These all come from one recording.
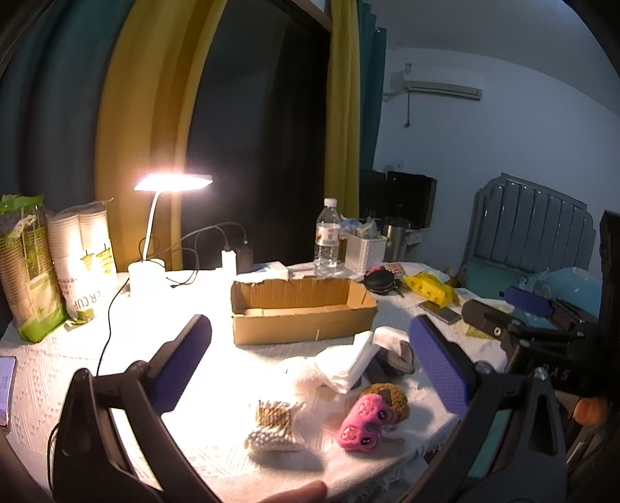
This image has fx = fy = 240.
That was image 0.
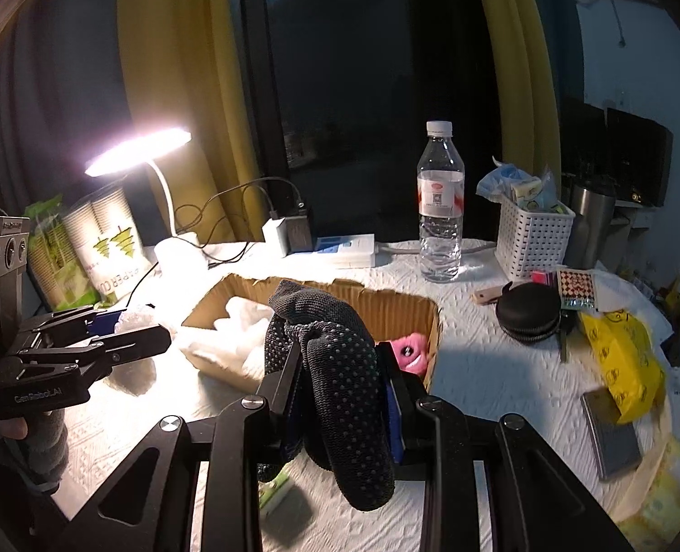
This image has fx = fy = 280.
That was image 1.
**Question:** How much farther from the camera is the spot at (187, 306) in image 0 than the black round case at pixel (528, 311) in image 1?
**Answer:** 19.3 cm

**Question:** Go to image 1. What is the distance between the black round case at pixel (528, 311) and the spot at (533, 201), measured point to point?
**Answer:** 16.2 cm

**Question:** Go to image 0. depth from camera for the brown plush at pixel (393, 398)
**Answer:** 24.5 cm

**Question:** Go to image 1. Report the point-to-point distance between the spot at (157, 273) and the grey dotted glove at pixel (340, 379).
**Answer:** 56.0 cm

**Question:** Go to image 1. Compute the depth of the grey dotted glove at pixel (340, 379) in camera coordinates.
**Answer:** 9.4 cm

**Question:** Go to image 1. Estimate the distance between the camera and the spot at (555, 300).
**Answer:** 24.8 cm

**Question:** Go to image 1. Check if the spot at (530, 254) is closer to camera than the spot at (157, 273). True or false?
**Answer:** true

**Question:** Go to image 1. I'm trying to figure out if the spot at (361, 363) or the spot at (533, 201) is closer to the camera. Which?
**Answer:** the spot at (361, 363)

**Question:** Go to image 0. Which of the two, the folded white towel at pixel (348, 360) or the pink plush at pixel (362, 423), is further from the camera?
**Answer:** the folded white towel

